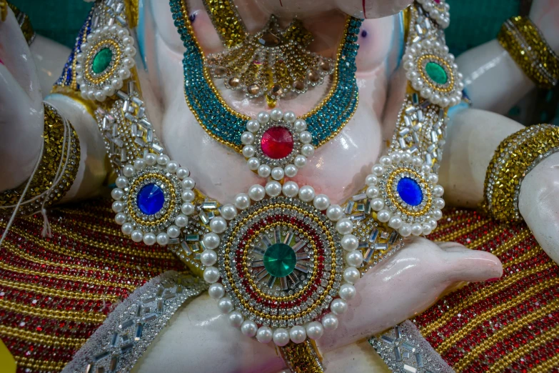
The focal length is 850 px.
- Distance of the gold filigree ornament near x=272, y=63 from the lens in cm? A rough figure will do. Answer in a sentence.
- The gold filigree ornament near x=272, y=63 has a depth from the camera of 47cm.
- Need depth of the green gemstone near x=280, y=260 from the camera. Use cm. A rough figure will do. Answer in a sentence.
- The green gemstone near x=280, y=260 appears at a camera distance of 44cm.
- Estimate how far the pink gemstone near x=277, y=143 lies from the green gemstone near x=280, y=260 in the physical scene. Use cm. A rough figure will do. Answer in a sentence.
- Between the green gemstone near x=280, y=260 and the pink gemstone near x=277, y=143, the distance is 6cm.
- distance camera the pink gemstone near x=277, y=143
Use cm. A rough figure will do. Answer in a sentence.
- The camera is separated from the pink gemstone near x=277, y=143 by 45cm.
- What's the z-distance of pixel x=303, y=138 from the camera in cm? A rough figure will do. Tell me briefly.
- Judging by eye, pixel x=303, y=138 is 45cm from the camera.
